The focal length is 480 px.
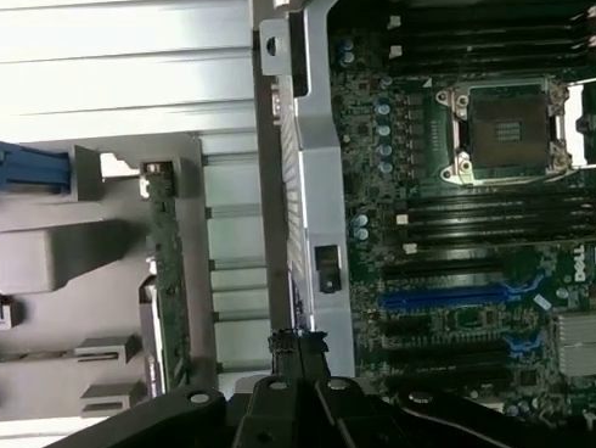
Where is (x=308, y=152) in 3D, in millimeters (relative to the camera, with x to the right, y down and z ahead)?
(4, -29, 194)

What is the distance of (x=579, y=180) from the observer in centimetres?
36.0

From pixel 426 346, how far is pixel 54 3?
1.240ft

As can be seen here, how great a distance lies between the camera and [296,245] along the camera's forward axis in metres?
0.260

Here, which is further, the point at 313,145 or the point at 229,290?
the point at 229,290

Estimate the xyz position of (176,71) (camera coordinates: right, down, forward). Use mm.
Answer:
(-91, -115, 353)

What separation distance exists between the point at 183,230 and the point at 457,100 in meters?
0.222

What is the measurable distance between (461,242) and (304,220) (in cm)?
19.5

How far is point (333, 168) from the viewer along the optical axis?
195 millimetres

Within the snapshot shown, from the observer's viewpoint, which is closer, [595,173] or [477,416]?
[477,416]

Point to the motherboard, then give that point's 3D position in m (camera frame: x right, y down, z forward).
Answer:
(466, 275), at (0.122, 0.037, 0.355)

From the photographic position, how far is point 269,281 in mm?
352

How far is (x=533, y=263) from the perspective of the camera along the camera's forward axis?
0.362 metres

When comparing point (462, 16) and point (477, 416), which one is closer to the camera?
point (477, 416)

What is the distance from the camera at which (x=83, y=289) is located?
352 mm

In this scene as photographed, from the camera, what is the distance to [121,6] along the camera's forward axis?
1.137 ft

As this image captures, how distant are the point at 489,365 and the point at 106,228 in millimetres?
291

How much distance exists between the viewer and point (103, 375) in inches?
13.97
